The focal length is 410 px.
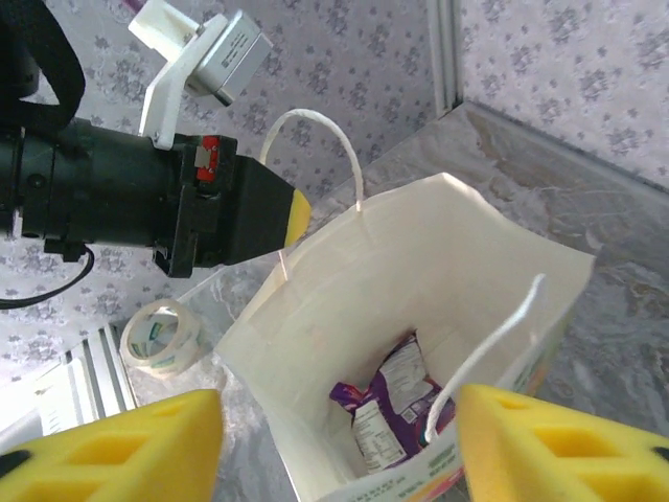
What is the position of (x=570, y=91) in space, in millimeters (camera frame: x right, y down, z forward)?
(330, -226, 570)

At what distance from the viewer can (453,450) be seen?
24.0cm

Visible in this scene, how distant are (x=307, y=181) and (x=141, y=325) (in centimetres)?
35.4

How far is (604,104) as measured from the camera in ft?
1.764

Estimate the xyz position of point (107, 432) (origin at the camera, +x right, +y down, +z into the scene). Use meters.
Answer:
(-0.040, 0.032, 0.071)

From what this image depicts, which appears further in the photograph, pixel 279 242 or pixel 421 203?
pixel 421 203

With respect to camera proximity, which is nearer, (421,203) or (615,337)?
(421,203)

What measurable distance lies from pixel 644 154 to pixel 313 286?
0.502 meters

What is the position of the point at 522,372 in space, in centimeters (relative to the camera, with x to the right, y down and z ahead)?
(10.7, 7.0, 23.3)

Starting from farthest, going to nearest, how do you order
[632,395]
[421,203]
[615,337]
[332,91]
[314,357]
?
[332,91]
[615,337]
[632,395]
[314,357]
[421,203]

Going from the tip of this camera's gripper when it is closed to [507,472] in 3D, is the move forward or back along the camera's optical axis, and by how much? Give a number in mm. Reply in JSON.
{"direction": "back", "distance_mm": 25}

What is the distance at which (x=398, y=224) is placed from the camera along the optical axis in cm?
31.8

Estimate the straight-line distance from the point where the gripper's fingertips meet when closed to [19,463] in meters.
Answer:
0.059

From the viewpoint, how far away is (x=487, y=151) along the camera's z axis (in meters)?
0.653

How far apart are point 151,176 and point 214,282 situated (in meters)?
0.481

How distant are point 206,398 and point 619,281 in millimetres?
531

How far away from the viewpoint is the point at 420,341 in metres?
0.482

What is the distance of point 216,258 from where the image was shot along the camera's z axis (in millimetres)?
221

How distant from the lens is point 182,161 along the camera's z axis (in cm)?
18.3

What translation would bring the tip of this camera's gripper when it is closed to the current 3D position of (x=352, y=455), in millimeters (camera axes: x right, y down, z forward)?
(17, 183, 341)

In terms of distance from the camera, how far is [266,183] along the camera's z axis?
22.0 centimetres

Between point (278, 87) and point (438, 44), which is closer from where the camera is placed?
point (278, 87)

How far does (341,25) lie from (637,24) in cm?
36.3

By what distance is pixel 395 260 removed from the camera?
350 mm

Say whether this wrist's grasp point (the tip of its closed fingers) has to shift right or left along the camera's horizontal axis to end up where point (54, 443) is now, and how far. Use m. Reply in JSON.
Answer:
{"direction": "left", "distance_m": 0.047}

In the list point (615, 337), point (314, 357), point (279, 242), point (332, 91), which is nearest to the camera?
point (279, 242)
